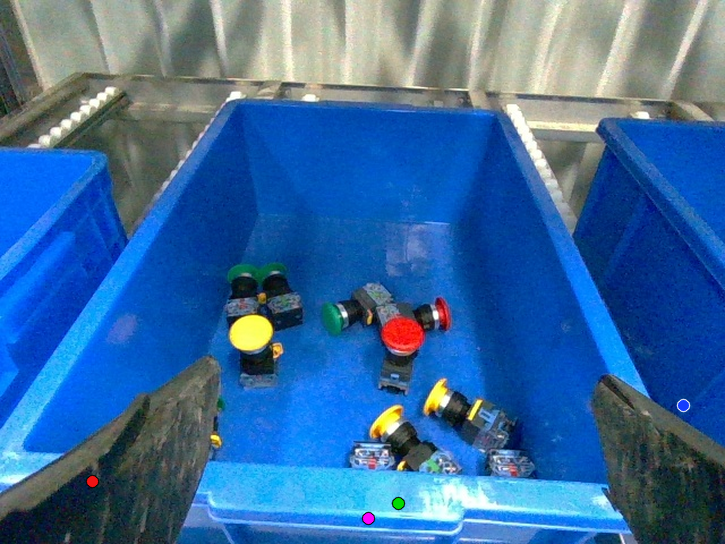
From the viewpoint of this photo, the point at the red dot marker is 65 millimetres away.
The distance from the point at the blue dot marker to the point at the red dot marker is 461 millimetres.
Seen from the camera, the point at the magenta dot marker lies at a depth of 209 millimetres.
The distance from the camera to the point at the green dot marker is 212 millimetres.
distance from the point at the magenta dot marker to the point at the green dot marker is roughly 15 millimetres
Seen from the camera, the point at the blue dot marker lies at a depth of 388 millimetres.
